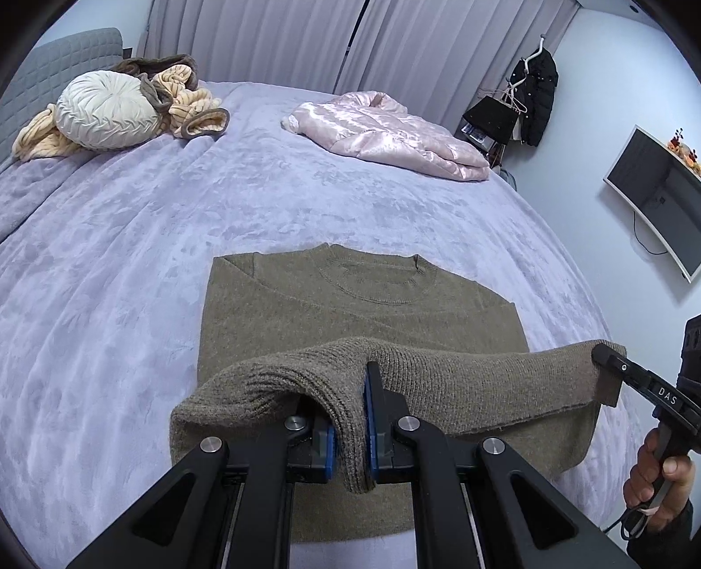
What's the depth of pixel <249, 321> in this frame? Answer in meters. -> 0.264 meters
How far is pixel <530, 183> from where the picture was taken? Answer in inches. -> 59.8 inches
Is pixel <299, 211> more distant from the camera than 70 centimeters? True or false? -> False
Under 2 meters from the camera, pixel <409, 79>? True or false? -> True
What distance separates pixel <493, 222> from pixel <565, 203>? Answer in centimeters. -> 121.0 centimeters
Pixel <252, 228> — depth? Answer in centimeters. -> 36.3 centimeters
